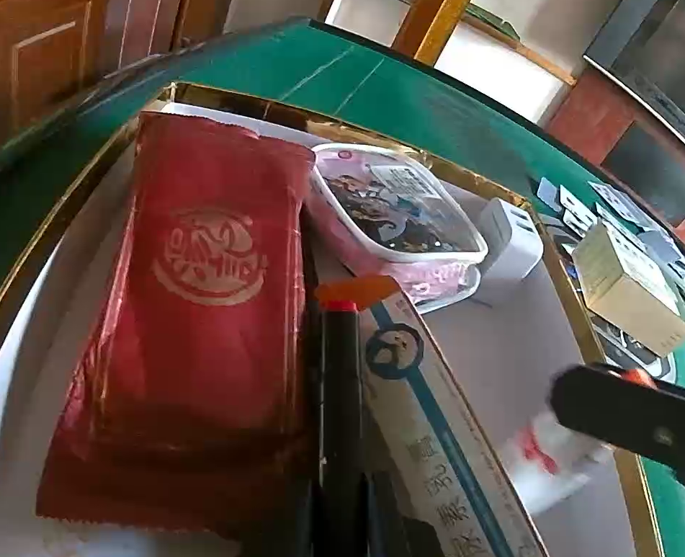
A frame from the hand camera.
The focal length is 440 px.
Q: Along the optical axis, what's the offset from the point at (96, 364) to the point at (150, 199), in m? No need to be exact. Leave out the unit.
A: 0.04
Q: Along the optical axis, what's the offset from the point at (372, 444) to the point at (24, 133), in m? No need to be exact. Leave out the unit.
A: 0.07
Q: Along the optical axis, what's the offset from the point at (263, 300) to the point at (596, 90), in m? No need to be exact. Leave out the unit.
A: 1.23
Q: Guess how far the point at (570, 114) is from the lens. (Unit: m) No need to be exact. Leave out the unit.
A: 1.47
